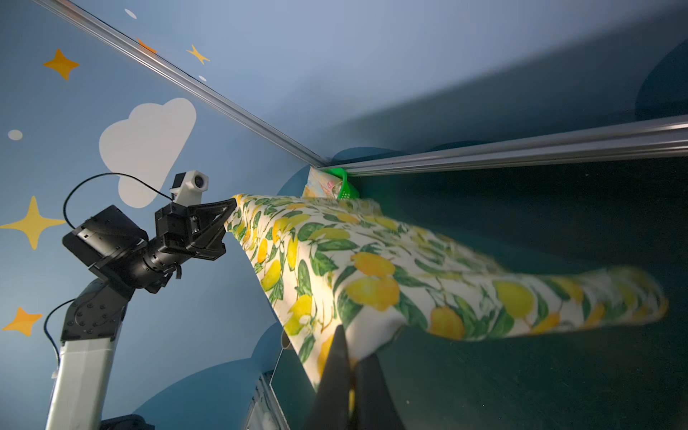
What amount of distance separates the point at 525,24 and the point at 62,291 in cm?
97.2

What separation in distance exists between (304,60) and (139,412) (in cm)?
96.4

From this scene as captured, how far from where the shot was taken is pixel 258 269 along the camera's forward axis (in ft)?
0.615

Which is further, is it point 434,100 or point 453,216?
point 453,216

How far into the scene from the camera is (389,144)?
1.917ft

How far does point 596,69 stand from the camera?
9.86 inches

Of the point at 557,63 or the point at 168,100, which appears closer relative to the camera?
the point at 557,63

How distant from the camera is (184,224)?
36.3 centimetres

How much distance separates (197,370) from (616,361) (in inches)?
37.51

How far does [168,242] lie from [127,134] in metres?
0.467

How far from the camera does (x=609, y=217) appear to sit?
317mm

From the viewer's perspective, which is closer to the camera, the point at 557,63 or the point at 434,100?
the point at 557,63

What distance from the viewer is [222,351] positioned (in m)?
0.780

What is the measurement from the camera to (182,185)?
39.0 cm

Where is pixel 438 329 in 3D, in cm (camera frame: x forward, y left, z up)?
(11.1, -4.3, -5.6)

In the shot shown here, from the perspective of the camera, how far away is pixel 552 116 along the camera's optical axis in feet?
1.064

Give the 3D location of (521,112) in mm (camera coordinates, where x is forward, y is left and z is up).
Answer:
(340, -251, 116)
